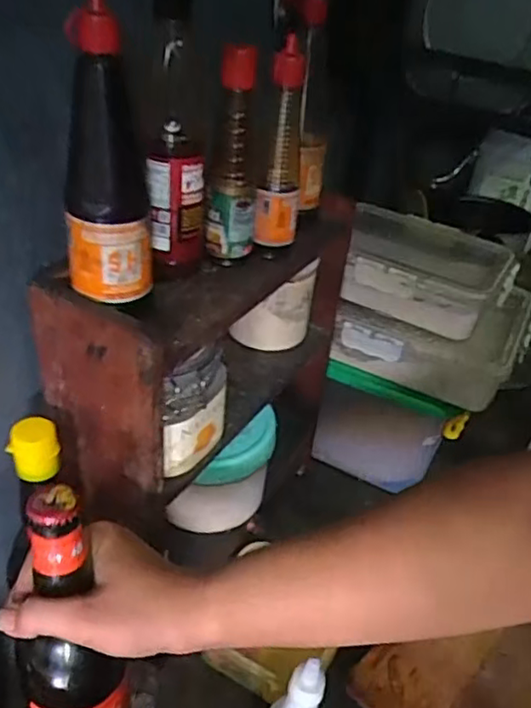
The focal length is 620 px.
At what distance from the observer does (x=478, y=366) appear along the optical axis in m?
0.657

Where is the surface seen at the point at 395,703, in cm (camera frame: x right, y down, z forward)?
(12.4, 33.5, 59.1)

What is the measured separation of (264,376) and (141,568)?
0.282 meters

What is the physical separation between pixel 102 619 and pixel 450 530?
0.680ft

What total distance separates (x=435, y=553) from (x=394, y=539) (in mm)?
24

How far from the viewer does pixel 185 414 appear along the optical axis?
457mm

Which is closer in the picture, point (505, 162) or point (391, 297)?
point (391, 297)

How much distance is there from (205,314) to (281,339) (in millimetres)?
200

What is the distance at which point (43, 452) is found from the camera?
17.71 inches

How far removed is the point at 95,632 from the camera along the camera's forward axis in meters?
0.360

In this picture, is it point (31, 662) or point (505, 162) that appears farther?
point (505, 162)

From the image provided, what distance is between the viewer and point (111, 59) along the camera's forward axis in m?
0.365

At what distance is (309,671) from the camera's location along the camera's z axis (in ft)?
1.512

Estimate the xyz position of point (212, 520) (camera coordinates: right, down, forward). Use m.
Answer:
(-0.052, 0.163, 0.608)

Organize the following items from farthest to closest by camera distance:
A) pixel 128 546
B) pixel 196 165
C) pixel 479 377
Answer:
pixel 479 377 → pixel 196 165 → pixel 128 546

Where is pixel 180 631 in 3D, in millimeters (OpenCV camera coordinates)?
(-50, 166, 368)

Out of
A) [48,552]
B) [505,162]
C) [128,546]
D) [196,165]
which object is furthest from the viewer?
[505,162]

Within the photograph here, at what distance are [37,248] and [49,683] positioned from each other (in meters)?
0.299

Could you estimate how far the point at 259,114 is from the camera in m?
0.470

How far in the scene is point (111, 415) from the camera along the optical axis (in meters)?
0.453

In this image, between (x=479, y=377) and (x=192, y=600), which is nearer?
(x=192, y=600)

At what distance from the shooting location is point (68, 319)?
0.428 meters

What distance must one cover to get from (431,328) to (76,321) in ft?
1.387
